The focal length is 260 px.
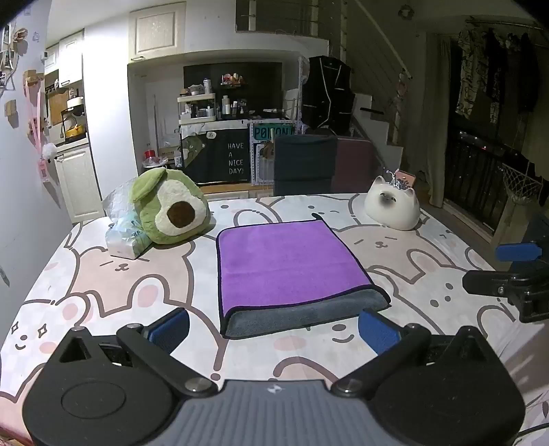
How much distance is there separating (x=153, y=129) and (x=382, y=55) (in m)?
2.337

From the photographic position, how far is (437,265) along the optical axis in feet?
1.734

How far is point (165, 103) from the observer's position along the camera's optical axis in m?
2.035

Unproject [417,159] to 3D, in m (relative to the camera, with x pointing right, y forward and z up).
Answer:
(1.844, 2.777, 1.179)

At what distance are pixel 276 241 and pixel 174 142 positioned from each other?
7.370ft

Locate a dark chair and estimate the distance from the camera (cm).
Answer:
[304,164], 138.0 cm

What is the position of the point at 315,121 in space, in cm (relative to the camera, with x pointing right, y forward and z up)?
(36.1, 198.1, 110.1)

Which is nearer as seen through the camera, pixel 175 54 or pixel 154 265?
pixel 154 265

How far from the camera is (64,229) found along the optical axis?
0.936 meters

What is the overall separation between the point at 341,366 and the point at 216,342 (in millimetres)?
188

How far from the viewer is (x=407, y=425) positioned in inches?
1.60

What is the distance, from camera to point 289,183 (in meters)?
1.427

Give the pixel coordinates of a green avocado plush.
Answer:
(170, 209)

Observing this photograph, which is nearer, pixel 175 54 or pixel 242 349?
pixel 242 349

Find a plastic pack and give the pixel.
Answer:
(126, 233)

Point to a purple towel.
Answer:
(284,260)

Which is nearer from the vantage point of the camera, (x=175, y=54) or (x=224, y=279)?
(x=224, y=279)

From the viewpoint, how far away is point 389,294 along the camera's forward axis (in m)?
0.455

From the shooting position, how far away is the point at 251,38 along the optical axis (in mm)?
1491

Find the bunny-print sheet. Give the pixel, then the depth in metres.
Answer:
(102, 274), 0.479 metres

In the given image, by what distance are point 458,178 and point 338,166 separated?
173.5 centimetres

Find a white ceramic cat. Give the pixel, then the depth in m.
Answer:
(393,205), 0.639 m

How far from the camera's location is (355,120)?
6.711ft
